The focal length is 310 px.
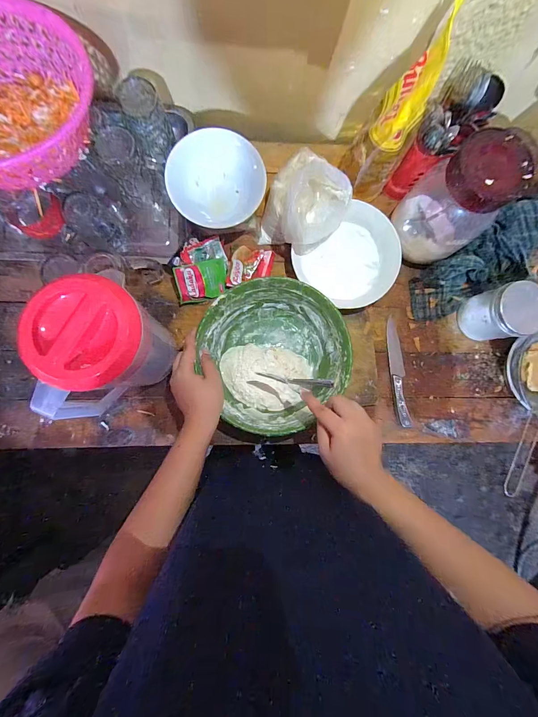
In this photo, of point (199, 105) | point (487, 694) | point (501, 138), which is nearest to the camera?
point (501, 138)

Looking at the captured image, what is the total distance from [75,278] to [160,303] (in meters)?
0.226

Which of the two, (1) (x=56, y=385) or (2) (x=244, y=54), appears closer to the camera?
(1) (x=56, y=385)

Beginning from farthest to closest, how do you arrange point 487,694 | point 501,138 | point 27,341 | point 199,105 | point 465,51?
point 487,694 → point 199,105 → point 465,51 → point 501,138 → point 27,341

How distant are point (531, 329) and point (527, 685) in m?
1.889

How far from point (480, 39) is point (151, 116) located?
49.0cm

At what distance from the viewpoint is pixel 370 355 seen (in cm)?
57.0

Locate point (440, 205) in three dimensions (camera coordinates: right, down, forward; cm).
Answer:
(31.1, -27.8, 56.1)

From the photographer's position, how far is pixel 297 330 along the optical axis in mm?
563

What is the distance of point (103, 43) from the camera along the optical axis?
479 mm

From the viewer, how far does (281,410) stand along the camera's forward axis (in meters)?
0.535

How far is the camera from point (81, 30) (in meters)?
0.459

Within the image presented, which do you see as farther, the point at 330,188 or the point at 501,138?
the point at 330,188

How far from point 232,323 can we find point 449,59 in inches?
20.58

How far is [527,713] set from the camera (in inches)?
53.90

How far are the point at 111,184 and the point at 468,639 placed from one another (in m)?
2.396

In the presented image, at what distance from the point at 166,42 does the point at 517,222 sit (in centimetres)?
63.2

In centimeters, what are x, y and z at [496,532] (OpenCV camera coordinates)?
(103.1, 78.8, 140.2)

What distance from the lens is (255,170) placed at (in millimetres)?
501

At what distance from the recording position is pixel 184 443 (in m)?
0.412

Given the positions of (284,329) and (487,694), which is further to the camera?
(487,694)

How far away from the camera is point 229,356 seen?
54.0 centimetres

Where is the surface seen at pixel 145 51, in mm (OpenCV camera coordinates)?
(-191, -477, 480)
